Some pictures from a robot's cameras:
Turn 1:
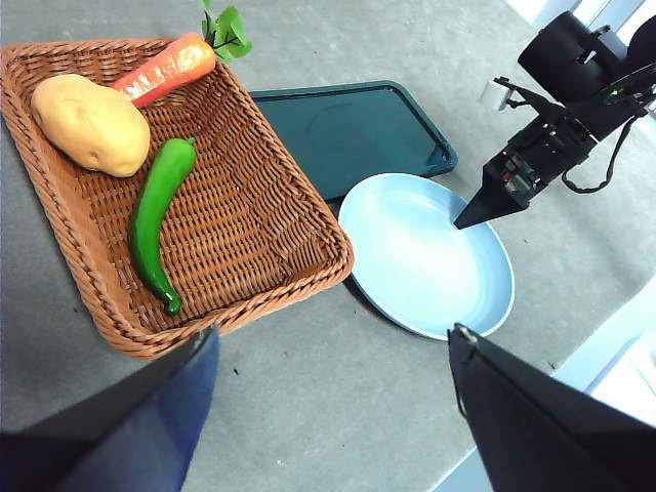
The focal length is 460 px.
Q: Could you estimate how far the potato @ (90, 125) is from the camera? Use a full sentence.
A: The potato @ (90, 125) is at a depth of 35.1 cm.
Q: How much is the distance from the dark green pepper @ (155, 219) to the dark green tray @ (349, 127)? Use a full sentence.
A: The vector from the dark green pepper @ (155, 219) to the dark green tray @ (349, 127) has a length of 28.4 cm.
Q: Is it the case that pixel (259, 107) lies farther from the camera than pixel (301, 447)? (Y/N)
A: Y
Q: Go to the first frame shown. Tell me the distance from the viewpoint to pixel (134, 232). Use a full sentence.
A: By my estimate, pixel (134, 232) is 35.6 cm from the camera.
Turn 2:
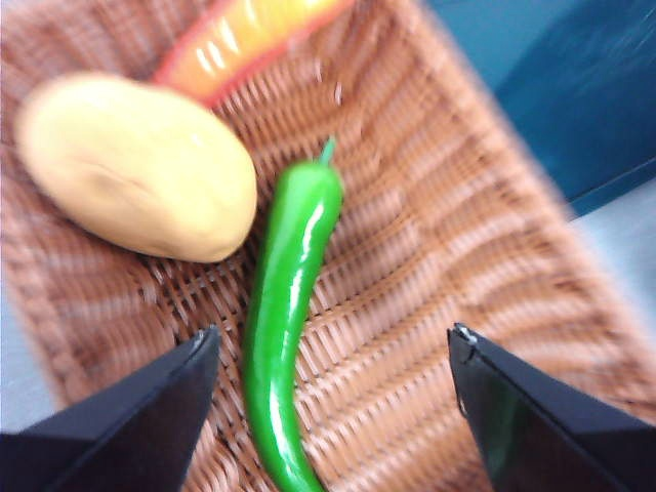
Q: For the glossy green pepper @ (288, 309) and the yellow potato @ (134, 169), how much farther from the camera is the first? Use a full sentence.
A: The distance from the camera to the glossy green pepper @ (288, 309) minus the distance to the yellow potato @ (134, 169) comes out to 2.9 cm.
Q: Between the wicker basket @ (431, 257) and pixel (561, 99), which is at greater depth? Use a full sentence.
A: Given the wicker basket @ (431, 257) and pixel (561, 99), the farther one from the lens is pixel (561, 99).
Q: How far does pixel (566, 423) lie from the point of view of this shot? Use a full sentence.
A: Pixel (566, 423) appears at a camera distance of 8.0 cm.
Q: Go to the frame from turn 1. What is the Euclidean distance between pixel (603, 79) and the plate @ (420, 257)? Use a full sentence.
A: The straight-line distance between pixel (603, 79) and the plate @ (420, 257) is 22.5 cm.
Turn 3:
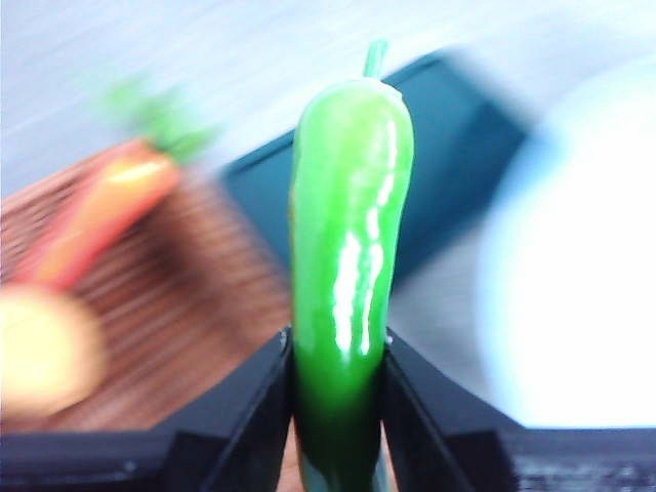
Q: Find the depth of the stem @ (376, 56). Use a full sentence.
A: The distance between the camera and the stem @ (376, 56) comes out to 14.9 cm.
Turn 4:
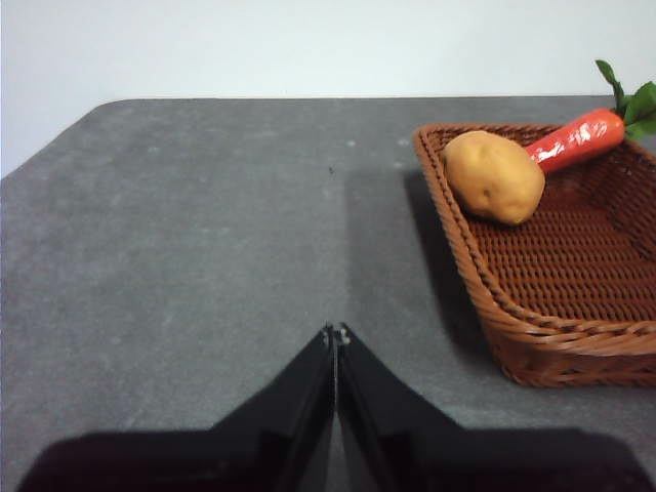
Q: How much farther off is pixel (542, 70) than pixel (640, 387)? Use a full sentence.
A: Depth-wise, pixel (542, 70) exceeds pixel (640, 387) by 46.7 cm.
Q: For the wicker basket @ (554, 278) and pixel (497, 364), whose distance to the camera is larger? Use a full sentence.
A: Between the wicker basket @ (554, 278) and pixel (497, 364), the object deeper in the scene is the wicker basket @ (554, 278).
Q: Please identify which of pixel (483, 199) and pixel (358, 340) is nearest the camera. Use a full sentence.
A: From the camera's viewpoint, the closer of pixel (483, 199) and pixel (358, 340) is pixel (358, 340).
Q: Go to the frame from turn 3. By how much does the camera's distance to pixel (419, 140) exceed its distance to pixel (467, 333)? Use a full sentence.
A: The difference in camera distance, pixel (419, 140) minus pixel (467, 333), is 7.3 cm.
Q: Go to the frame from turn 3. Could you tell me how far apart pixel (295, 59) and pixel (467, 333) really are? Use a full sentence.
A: Measured in 3D, the distance from pixel (295, 59) to pixel (467, 333) is 30.1 cm.
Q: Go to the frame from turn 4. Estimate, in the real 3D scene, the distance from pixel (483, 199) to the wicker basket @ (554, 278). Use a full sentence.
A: In the real scene, pixel (483, 199) and the wicker basket @ (554, 278) are separated by 8.0 cm, point to point.
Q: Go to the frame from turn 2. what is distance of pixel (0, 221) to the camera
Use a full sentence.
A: The range from the camera to pixel (0, 221) is 17.9 cm.
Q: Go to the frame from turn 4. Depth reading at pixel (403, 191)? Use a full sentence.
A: The depth of pixel (403, 191) is 46.1 cm.
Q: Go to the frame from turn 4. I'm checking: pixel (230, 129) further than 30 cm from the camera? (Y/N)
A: Y
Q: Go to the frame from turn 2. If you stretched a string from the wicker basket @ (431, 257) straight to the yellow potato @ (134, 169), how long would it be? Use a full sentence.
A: The vector from the wicker basket @ (431, 257) to the yellow potato @ (134, 169) has a length of 14.9 cm.
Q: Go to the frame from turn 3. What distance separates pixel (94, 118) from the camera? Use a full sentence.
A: Along the camera's viewing axis, pixel (94, 118) is 40.4 cm out.
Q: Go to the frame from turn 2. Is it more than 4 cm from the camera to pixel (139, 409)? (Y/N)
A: Y
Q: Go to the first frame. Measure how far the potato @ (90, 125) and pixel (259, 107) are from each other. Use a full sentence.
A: From the potato @ (90, 125) to pixel (259, 107) it is 21.2 cm.
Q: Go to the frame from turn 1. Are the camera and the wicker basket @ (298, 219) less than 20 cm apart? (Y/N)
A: N
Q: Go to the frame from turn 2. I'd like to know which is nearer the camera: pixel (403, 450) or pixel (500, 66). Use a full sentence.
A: Of pixel (403, 450) and pixel (500, 66), the one in front from the camera's view is pixel (403, 450).
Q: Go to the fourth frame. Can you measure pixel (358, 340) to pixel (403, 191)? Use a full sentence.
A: Measured point to point, pixel (358, 340) and pixel (403, 191) are 35.6 cm apart.
